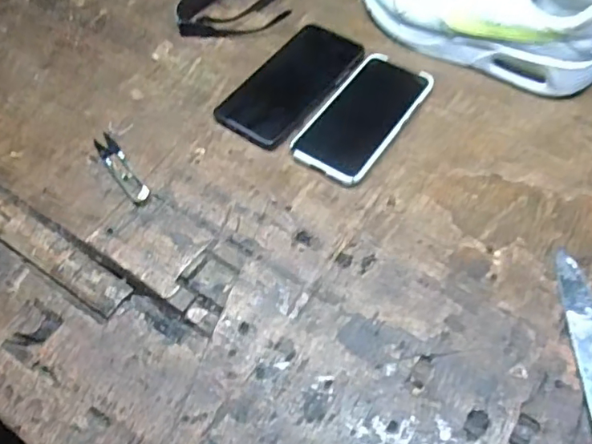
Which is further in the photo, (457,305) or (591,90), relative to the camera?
(591,90)

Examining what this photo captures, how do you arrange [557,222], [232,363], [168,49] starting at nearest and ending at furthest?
[232,363], [557,222], [168,49]

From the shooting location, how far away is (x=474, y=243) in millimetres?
446

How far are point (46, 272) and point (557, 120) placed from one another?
0.497 meters

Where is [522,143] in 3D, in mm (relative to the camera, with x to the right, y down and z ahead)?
(217, -75, 502)

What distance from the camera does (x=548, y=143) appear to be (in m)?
0.501

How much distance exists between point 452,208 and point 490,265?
0.202 ft

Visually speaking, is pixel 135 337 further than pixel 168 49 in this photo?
No

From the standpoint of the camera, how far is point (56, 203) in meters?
0.485

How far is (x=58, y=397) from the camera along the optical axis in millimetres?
387

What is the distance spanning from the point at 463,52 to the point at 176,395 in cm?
43.6

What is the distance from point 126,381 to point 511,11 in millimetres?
479

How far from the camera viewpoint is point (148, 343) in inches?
16.06

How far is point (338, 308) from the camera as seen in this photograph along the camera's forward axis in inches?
16.47

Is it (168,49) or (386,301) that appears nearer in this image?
(386,301)

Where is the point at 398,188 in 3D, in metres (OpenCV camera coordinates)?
(0.094, -0.031, 0.480)

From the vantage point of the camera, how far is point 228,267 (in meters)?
0.443

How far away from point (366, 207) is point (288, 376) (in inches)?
6.55

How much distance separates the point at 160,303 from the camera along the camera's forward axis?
42.8 cm

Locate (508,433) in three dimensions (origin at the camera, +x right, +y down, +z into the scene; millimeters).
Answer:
(147, 147, 365)

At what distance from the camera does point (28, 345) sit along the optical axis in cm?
41.3

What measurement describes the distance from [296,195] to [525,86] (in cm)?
26.3

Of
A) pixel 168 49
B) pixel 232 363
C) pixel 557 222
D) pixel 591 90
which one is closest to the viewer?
pixel 232 363
